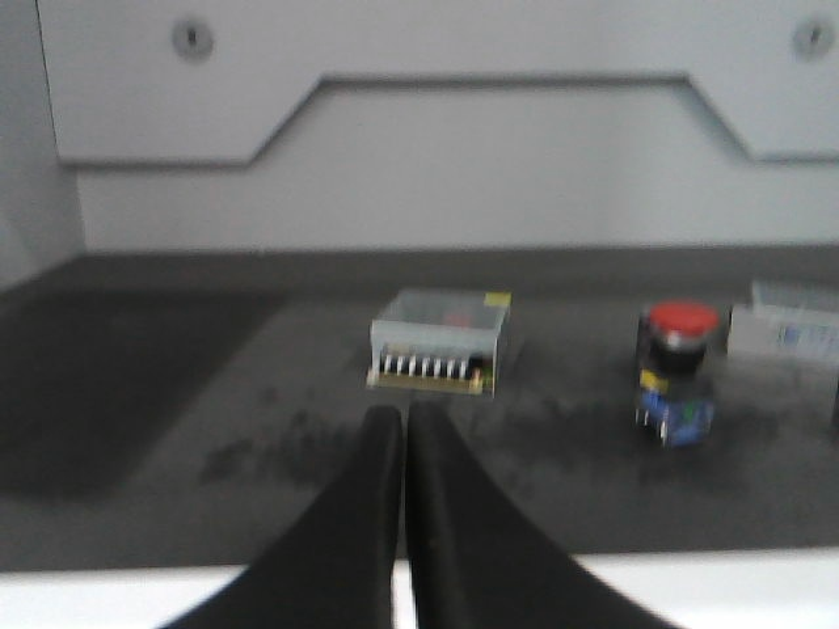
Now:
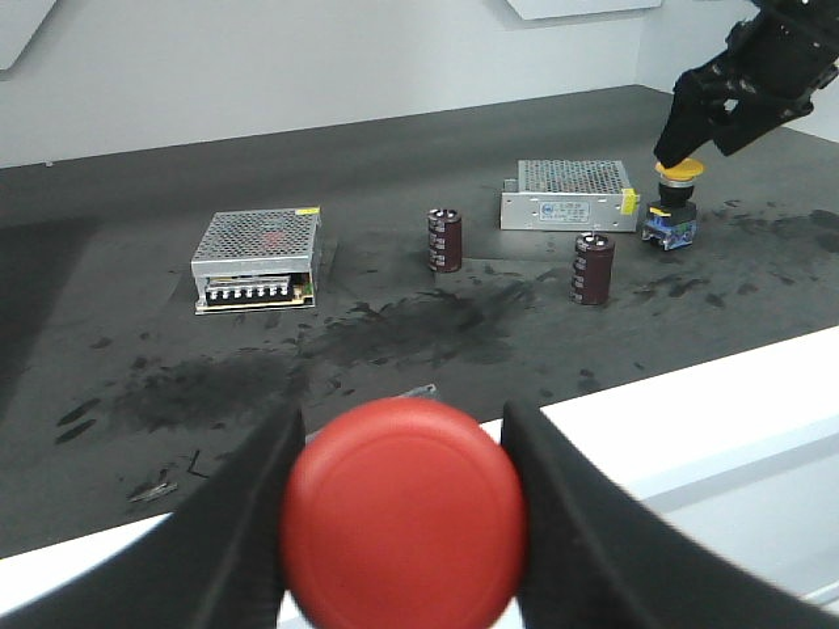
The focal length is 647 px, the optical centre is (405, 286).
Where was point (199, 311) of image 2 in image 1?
[369, 385]
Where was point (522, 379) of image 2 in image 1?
[767, 521]
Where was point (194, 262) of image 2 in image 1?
[374, 323]
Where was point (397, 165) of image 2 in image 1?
[598, 283]
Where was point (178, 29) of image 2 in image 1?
[398, 141]
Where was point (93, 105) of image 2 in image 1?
[311, 202]
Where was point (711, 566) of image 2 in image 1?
on the gripper
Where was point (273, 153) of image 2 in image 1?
[466, 261]
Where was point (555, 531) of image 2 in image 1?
on the gripper
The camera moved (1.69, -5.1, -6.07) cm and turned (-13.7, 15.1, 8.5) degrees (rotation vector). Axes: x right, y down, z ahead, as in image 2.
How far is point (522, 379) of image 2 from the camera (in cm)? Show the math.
Match in image 1: (767, 521)
Lens distortion: small
Without the rotation = (767, 521) rotated by (13.7, -15.1, -8.5) degrees = (572, 306)
Shift in y = 306 - 379 = -73 px
Pixels from centre = 306 - 286 = 20 px
Depth = (focal length * move down - pixels from centre * move ahead) / shift = (647 * (-5.1) - 20 * (-6.07)) / (-73) = (-3299.7 - (-121.4)) / (-73) = -3178.3 / (-73) = 43.5 cm
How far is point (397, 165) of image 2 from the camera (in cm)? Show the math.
Match in image 1: (598, 283)
Lens distortion: small
Without the rotation = (598, 283) rotated by (13.7, -15.1, -8.5) degrees = (411, 112)
Shift in y = 112 - 165 = -53 px
Pixels from centre = 112 - 286 = -174 px
Depth = (focal length * move down - pixels from centre * move ahead) / shift = (647 * (-5.1) - (-174) * (-6.07)) / (-53) = (-3299.7 - 1056.18) / (-53) = -4355.88 / (-53) = 82.2 cm
